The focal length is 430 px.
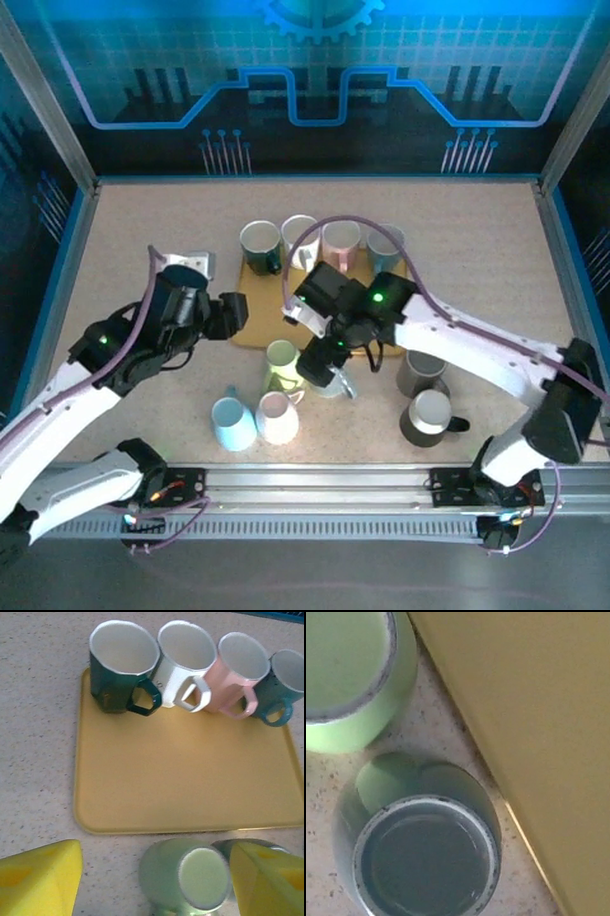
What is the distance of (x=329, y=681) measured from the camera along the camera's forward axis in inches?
5.58

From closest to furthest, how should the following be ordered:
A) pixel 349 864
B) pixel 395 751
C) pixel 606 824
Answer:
pixel 349 864
pixel 395 751
pixel 606 824

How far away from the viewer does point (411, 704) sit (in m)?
0.25

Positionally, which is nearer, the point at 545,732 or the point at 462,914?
the point at 462,914

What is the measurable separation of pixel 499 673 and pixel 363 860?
0.483 feet

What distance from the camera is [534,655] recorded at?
0.26 m

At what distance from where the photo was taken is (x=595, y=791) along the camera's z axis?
0.879 ft

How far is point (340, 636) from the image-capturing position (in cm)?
14.2

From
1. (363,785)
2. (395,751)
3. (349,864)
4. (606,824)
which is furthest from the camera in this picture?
(606,824)

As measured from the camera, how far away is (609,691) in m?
0.27

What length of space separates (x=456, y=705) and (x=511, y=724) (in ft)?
0.11

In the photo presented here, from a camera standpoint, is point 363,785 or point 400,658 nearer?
point 400,658

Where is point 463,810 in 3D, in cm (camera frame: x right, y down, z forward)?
(0.2, 1.6, 15.3)

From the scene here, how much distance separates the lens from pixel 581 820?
267 mm

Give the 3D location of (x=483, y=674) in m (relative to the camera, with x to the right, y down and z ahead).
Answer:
(0.014, -0.051, 0.252)

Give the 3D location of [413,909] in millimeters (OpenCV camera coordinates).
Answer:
(-16, 52, 152)

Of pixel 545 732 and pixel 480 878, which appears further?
pixel 545 732

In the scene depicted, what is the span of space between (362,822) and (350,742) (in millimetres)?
37

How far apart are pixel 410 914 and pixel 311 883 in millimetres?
115

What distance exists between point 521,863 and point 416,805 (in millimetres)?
134

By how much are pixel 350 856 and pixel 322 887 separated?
113 mm

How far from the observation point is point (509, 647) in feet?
0.83

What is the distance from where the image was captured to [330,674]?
14.2cm
